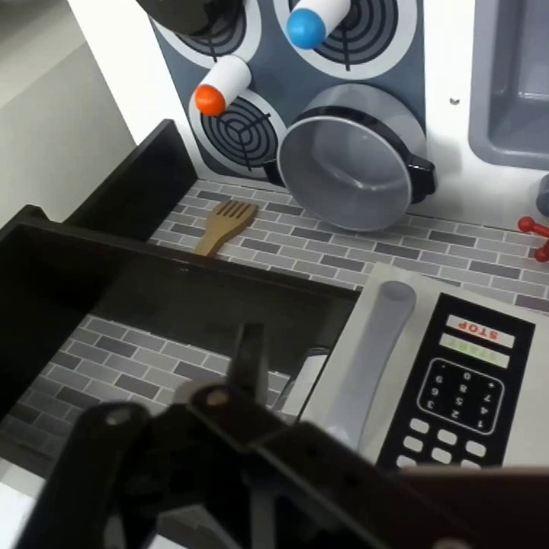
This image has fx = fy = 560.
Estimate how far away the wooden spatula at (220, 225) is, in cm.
63.5
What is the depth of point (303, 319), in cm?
38.8
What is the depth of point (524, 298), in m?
0.479
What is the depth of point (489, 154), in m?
0.472
